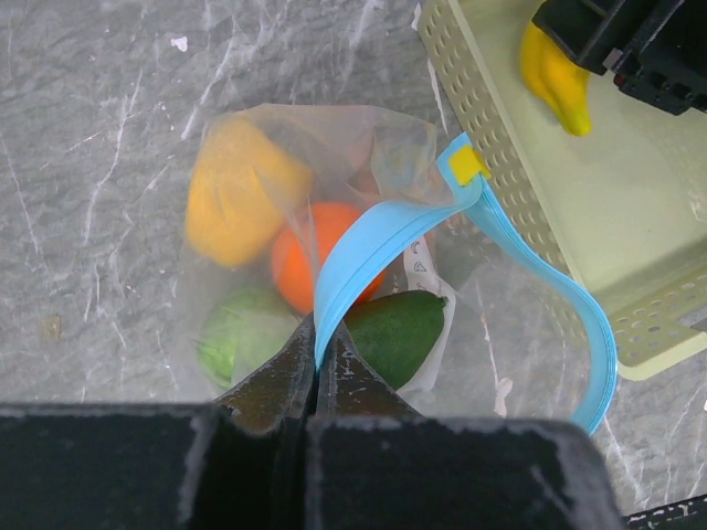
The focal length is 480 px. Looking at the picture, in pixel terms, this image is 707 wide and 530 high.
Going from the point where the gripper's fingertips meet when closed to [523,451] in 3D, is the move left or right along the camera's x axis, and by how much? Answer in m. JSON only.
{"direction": "right", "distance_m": 0.020}

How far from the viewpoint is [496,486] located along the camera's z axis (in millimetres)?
31

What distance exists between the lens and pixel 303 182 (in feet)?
1.00

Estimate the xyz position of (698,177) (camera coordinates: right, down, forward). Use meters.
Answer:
(0.280, -0.071, 0.388)

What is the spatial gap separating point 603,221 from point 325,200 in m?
0.23

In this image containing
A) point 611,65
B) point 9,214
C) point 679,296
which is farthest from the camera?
point 679,296

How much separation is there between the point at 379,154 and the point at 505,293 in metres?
0.14

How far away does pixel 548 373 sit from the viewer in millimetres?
378

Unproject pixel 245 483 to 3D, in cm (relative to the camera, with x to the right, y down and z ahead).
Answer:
(-1.0, 2.1, 4.6)

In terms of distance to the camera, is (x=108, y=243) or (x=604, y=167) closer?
(x=108, y=243)

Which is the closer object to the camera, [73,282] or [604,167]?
[73,282]

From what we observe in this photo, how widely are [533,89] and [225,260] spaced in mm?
243

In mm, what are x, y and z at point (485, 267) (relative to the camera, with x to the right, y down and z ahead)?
(102, 2, 371)

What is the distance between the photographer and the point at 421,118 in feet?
1.19

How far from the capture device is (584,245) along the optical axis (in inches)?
14.88

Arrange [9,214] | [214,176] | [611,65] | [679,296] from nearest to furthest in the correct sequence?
[611,65] < [214,176] < [9,214] < [679,296]

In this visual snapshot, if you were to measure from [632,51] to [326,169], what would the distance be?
19.6 cm

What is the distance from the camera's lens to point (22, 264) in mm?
336

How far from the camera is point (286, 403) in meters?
0.08

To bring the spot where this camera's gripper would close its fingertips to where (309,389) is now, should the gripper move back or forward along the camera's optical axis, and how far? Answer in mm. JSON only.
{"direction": "back", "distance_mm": 60}

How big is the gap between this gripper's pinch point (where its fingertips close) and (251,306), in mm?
155

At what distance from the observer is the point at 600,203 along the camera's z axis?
37.9cm

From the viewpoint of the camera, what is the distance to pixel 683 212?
0.39m

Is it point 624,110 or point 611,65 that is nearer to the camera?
point 611,65

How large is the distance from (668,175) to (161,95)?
39.9 centimetres

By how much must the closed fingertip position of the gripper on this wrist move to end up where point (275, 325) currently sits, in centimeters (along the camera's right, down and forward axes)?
(-3.9, 1.8, 13.8)
